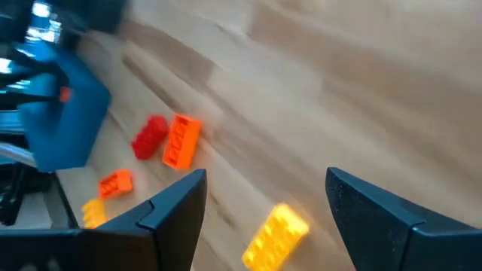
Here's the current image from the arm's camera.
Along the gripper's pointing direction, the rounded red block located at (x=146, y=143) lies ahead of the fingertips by 21.4 centimetres.
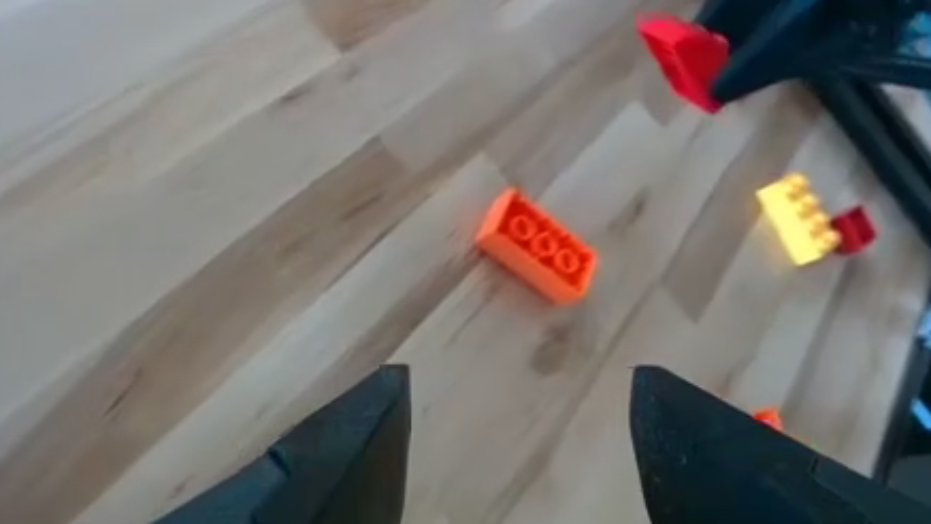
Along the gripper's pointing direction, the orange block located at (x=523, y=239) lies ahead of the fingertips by 25.9 centimetres.
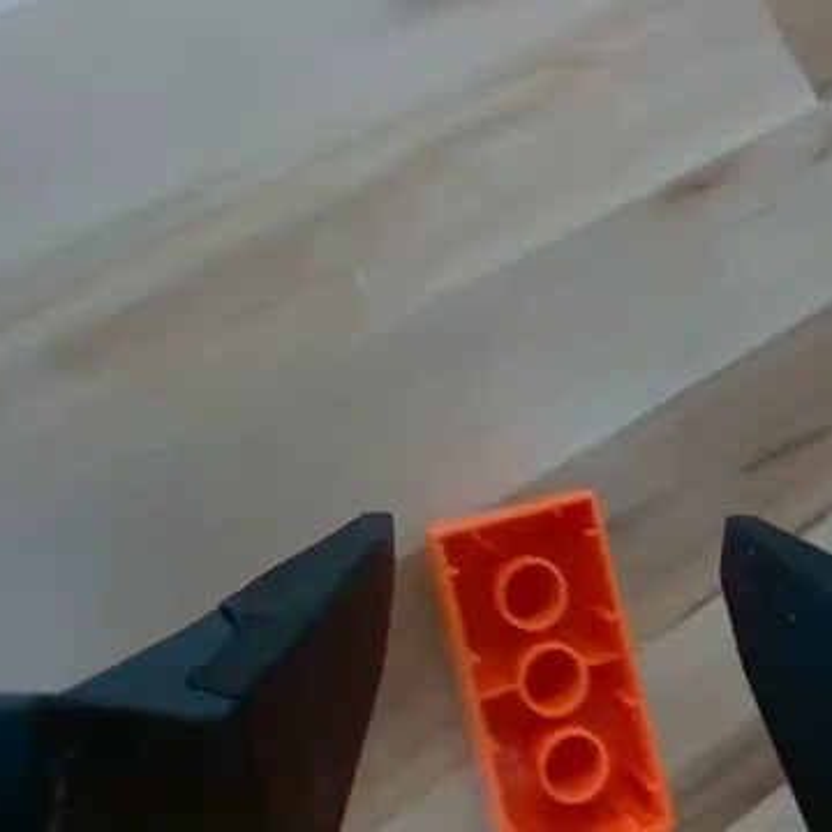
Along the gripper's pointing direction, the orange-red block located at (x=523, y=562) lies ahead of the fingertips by 2.2 centimetres.
